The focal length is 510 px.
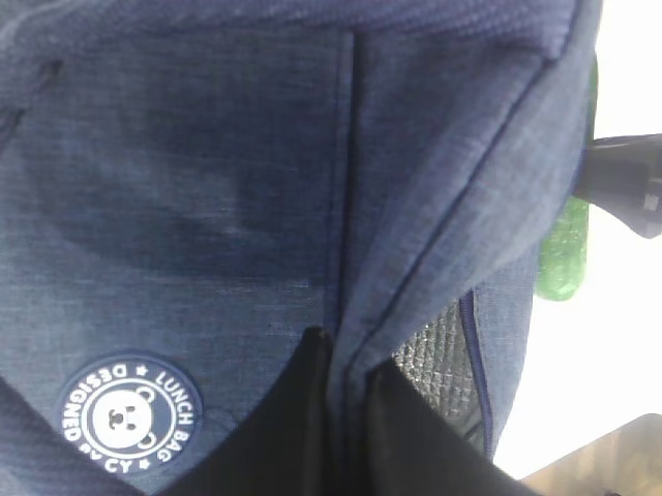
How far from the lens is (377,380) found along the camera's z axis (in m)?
0.09

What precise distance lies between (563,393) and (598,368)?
0.163 feet

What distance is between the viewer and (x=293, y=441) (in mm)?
74

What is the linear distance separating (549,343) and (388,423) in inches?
17.04

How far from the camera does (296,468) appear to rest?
0.219 ft

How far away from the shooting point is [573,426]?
0.50 m

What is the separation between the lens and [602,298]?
0.48m

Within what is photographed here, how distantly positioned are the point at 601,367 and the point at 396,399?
49.8cm

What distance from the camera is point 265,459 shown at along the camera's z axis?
0.07 m

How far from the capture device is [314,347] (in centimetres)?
10.5

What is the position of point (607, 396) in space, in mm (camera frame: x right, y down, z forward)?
(277, 165, 514)

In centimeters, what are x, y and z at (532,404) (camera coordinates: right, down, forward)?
(18.3, 15.8, 46.5)

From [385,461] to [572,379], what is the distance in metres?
0.48

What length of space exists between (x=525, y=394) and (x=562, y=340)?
0.06m

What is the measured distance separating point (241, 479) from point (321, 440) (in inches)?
0.55

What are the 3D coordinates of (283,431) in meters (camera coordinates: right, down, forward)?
(-0.007, 0.030, 0.077)

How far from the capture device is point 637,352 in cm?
52.4

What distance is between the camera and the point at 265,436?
0.247ft
